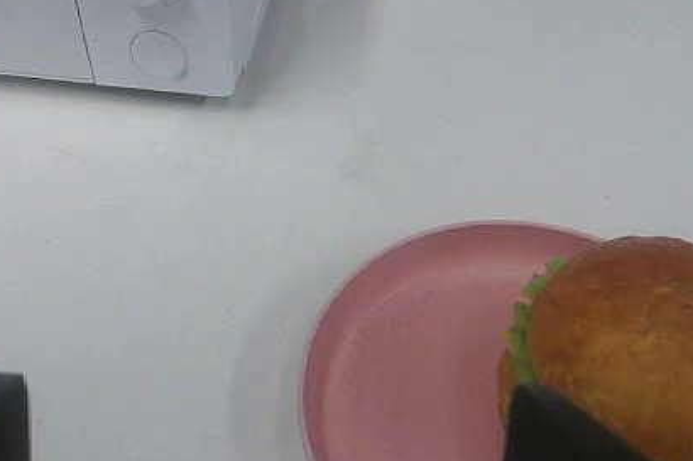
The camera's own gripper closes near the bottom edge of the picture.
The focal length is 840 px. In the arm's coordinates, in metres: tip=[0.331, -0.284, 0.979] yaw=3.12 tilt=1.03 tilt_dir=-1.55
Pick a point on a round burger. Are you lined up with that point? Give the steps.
Round burger: at (666, 350)
Where the gripper would land if lowered straight down: below the image
Offset right in the image ~ 0.133 m
Offset up in the image ~ 0.097 m
Image right, in the arm's axes = (cos(yaw), sin(yaw)) = (cos(3.12), sin(3.12)) = (-1.000, 0.022)
Image up, in the arm's axes = (-sin(yaw), cos(yaw)) = (-0.022, -1.000)
Move = offset right * image right + offset up * image up = 0.133 * (-1.000, 0.022) + 0.097 * (-0.022, -1.000) = (-0.135, -0.094) m
Target = tip + move = (0.331, -0.284) + (-0.135, -0.094) = (0.196, -0.378) m
Distance to move = sqrt((-0.135)**2 + (-0.094)**2) = 0.165 m
Lined up (within 0.02 m)? 0.165 >= 0.02, so no
